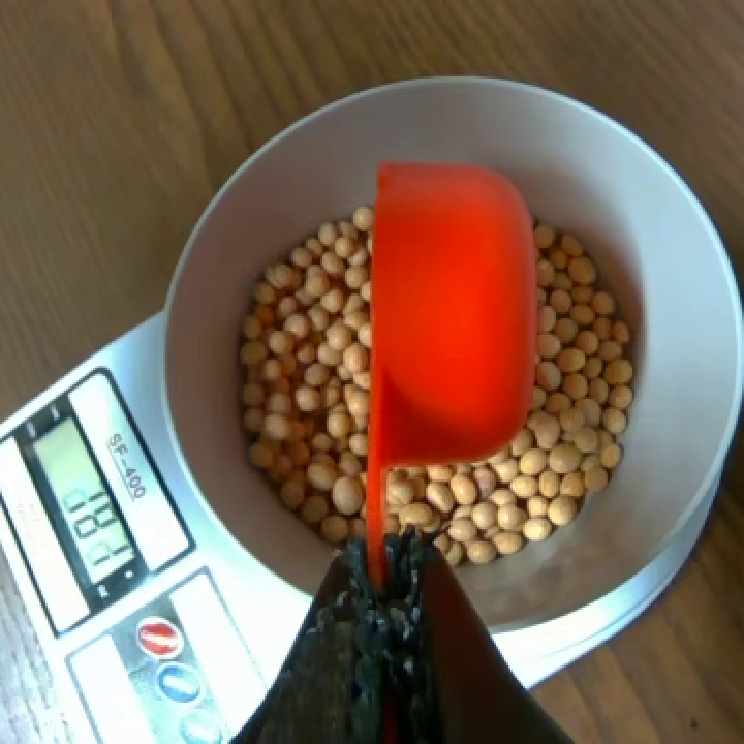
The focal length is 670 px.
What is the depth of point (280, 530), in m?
0.150
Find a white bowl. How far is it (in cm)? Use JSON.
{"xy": [598, 184], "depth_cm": 15.4}
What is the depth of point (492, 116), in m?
0.154
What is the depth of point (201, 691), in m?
0.192
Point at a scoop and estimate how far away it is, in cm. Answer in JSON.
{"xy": [451, 230], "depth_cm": 12.2}
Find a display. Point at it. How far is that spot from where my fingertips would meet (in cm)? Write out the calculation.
Where the fingertips would meet: pixel (368, 614), depth ≈ 9.5 cm
Display: pixel (98, 536), depth ≈ 20.9 cm
Ahead = object depth - fingertip depth = 20.9 - 9.5 = 11.4 cm
Right of the fingertips ≈ -8.5 cm
Down from the fingertips ≈ 1.8 cm
Distance = √(ahead² + right² + down²) = √(11.4² + (-8.5)² + 1.8²) = 14.3 cm
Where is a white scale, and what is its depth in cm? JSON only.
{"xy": [166, 618], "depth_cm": 19.8}
